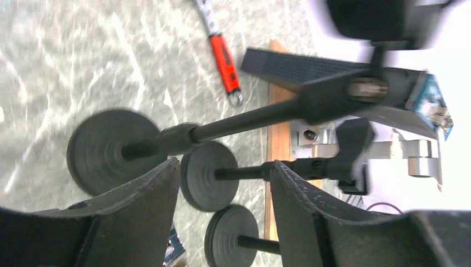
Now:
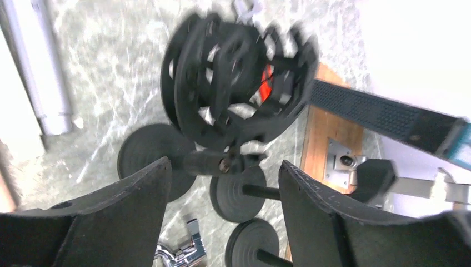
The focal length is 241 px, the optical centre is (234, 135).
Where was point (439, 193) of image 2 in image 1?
[397, 151]
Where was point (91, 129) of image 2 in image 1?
[17, 121]
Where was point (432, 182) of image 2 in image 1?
[390, 142]
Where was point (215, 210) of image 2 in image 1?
[188, 202]
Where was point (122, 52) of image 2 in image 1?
[49, 23]
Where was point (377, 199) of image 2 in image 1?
[363, 157]
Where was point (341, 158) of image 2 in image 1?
[305, 133]
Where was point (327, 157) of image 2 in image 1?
[291, 134]
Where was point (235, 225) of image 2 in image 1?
[211, 214]
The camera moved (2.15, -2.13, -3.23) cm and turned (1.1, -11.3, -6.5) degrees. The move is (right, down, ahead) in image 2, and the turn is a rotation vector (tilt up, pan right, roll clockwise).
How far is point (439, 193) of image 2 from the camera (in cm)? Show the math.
Match in image 1: (397, 151)
Lens distortion: small
Without the rotation = (397, 151) rotated by (-1.1, 11.3, 6.5) degrees = (475, 184)
Disparity in x = 475 - 439 = 36 px
Pixels from centre = 475 - 234 = 241 px
Depth = (focal length × move right - pixels from centre × move ahead) / disparity = (241 × 2.15 - 241 × (-3.23)) / 36 = (518.15 - (-778.43)) / 36 = 1296.58 / 36 = 36.0 cm
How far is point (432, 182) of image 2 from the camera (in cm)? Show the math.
Match in image 1: (390, 142)
Lens distortion: small
Without the rotation = (390, 142) rotated by (-1.1, 11.3, 6.5) degrees = (466, 172)
Disparity in x = 466 - 432 = 34 px
Pixels from centre = 466 - 234 = 232 px
Depth = (focal length × move right - pixels from centre × move ahead) / disparity = (241 × 2.15 - 232 × (-3.23)) / 34 = (518.15 - (-749.36)) / 34 = 1267.51 / 34 = 37.3 cm
